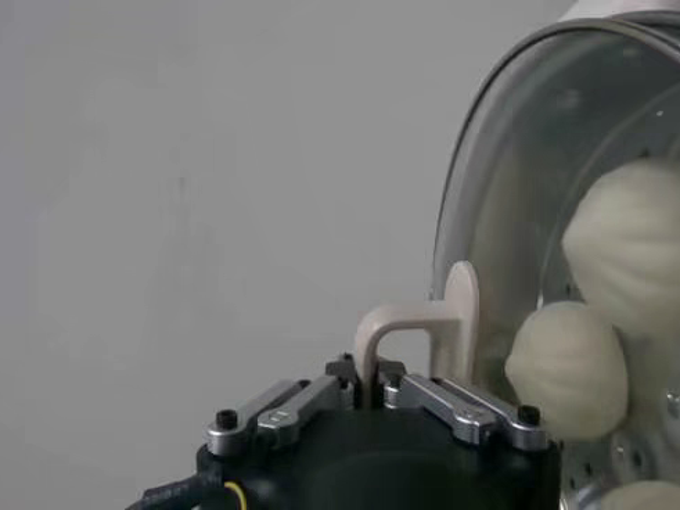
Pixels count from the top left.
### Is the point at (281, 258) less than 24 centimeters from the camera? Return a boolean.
False

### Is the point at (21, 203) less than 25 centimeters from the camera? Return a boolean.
False

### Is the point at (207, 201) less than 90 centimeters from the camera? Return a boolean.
True

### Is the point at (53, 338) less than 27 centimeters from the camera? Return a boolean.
False

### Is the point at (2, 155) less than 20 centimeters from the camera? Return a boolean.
False

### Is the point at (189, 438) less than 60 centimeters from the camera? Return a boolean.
True

